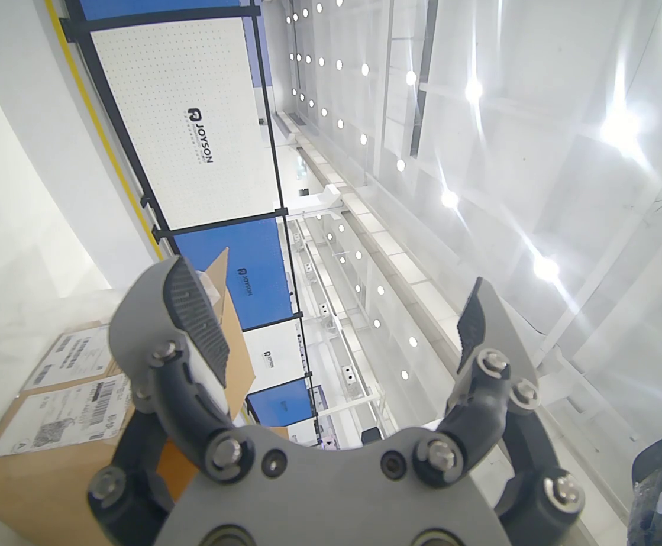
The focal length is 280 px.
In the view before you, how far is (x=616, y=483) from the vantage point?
3.294 metres

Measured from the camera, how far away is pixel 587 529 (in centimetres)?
288.3

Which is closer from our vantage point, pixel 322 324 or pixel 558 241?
pixel 558 241

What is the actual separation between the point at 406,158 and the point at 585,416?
19.942 ft

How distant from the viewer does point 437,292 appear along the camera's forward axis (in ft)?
22.044

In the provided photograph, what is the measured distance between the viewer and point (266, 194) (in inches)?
100.87

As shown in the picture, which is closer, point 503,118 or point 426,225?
point 503,118

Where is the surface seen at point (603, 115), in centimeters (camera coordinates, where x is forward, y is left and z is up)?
(305.0, -327.7, 189.7)

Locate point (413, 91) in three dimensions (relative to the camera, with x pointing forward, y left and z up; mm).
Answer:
(6030, -1825, 4006)

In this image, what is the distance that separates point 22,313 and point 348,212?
9167 millimetres

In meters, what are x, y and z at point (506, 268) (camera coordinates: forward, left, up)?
(5.019, -3.150, 0.073)

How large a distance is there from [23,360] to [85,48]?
228.7 cm

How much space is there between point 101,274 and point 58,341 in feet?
0.586

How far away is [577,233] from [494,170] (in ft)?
5.532

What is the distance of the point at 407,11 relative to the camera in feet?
18.160

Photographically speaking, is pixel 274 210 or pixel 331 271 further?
pixel 331 271

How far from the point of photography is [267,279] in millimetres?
3179

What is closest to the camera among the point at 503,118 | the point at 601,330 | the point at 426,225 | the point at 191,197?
the point at 191,197

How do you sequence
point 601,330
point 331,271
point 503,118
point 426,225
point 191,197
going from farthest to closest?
point 331,271 > point 426,225 > point 503,118 > point 601,330 > point 191,197

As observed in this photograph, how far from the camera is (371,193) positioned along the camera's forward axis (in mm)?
8616

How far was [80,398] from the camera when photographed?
0.915ft

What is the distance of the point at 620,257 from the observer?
319.8 cm

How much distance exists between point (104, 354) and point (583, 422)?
5657 mm
